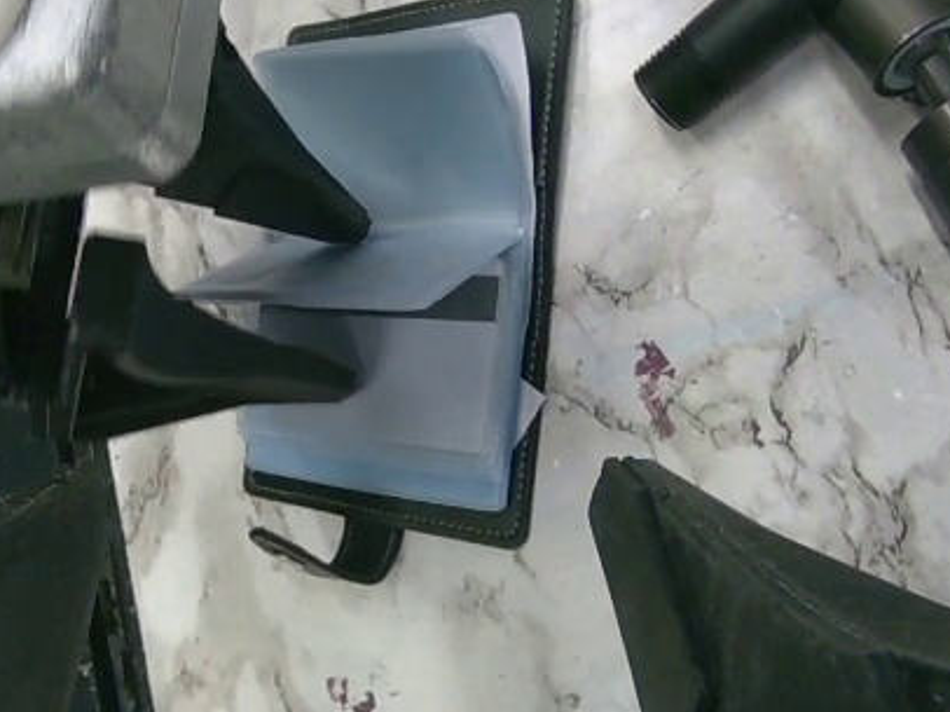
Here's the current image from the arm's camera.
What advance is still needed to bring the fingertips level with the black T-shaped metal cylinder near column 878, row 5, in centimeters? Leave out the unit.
9.6
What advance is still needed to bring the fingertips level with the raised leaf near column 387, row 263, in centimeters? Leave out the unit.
10.8
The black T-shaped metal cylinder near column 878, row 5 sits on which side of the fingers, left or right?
right
